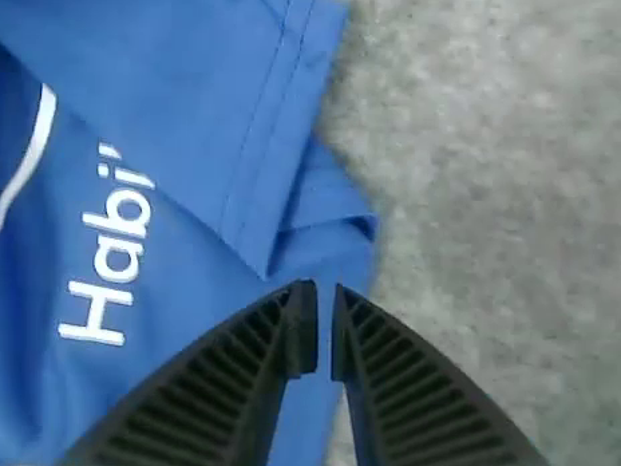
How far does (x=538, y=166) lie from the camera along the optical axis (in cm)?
21.0

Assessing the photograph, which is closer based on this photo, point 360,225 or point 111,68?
point 111,68

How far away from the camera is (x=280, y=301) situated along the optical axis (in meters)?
0.13

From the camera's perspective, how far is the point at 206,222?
0.19 metres

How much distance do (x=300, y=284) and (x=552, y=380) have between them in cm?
13.7

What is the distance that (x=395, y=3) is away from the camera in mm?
196

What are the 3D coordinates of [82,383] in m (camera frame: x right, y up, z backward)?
(-0.072, -0.047, -0.201)

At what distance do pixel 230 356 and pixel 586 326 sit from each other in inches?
6.40

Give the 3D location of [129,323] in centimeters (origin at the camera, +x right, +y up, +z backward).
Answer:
(-5.8, -2.9, -20.2)

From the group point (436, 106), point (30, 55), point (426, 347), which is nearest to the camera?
point (426, 347)

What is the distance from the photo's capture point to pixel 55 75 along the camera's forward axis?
0.18 m

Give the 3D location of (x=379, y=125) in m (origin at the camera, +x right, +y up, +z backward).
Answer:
(0.023, 0.037, -0.202)

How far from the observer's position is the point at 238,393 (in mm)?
99

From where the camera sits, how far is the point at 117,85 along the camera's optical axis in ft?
0.60

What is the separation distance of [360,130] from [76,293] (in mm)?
105

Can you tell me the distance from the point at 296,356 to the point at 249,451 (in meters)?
0.03

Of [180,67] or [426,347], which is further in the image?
[180,67]

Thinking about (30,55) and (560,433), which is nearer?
(30,55)

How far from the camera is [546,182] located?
0.21m

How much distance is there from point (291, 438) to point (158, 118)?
0.381 ft

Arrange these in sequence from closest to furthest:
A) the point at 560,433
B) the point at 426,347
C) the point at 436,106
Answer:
the point at 426,347 → the point at 436,106 → the point at 560,433

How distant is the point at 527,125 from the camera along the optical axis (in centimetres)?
20.8
